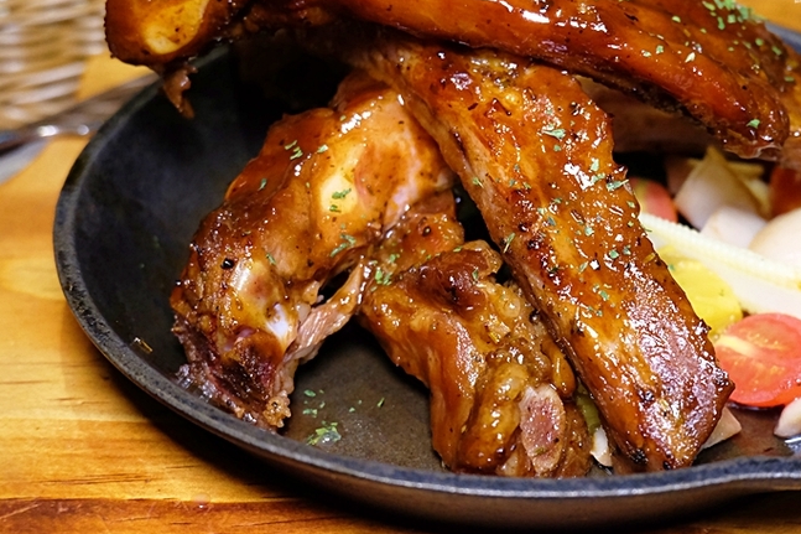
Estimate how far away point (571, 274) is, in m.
0.282
